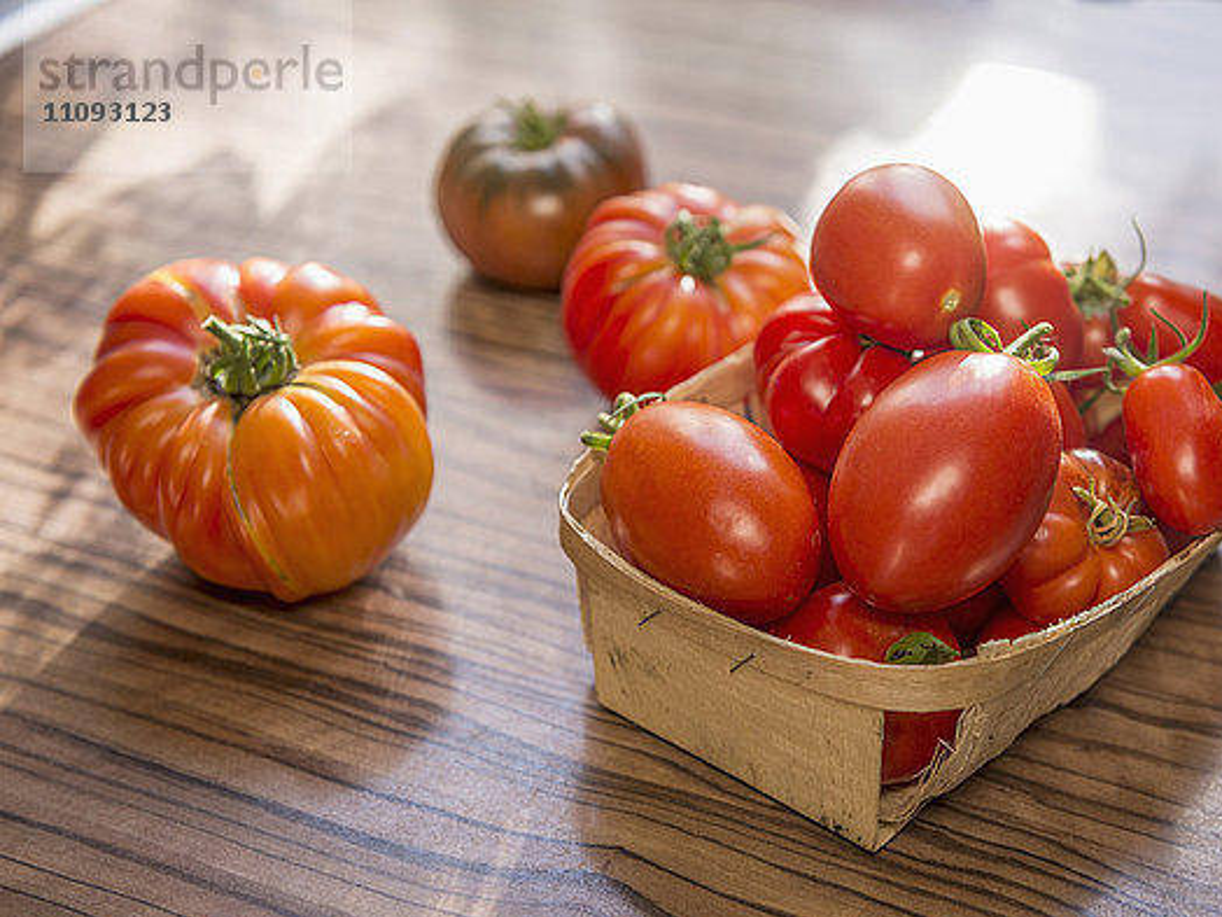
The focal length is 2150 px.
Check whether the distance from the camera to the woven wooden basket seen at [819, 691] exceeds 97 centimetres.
no
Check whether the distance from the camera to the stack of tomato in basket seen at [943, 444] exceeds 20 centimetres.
yes
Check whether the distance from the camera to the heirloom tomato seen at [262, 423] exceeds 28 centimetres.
yes
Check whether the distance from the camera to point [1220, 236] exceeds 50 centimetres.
yes
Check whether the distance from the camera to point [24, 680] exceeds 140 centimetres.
no
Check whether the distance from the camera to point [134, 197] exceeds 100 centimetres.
no
